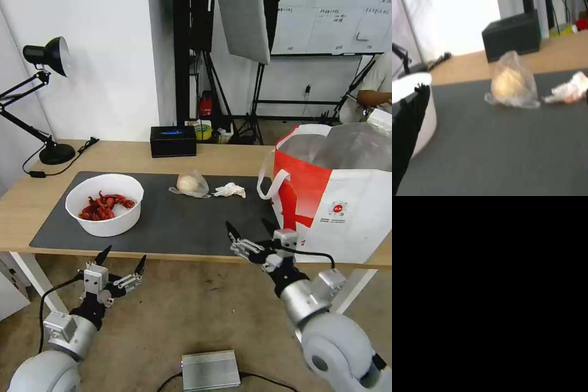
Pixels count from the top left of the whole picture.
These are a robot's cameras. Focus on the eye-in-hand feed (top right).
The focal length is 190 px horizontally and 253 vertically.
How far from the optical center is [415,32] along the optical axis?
42.63 inches

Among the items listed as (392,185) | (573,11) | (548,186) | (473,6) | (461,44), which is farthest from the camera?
(573,11)

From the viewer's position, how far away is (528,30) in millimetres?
645

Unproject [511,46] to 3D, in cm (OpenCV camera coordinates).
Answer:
(7.8, -14.2, 68.0)

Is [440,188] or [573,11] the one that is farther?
[573,11]

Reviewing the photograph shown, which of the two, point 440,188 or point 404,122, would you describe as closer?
point 404,122

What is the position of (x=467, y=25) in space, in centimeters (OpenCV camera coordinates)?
(-10.9, -26.6, 90.7)

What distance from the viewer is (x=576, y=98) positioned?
1.241 feet

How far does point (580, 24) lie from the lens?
241.7 cm

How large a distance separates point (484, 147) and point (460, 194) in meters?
0.085

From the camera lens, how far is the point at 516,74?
431mm

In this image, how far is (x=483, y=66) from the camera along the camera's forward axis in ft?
2.377

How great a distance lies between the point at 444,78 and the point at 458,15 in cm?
28.9

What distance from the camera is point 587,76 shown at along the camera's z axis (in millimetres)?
440

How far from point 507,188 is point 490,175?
38 millimetres

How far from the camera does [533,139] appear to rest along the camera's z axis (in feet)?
1.116

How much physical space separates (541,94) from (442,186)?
26.4 centimetres
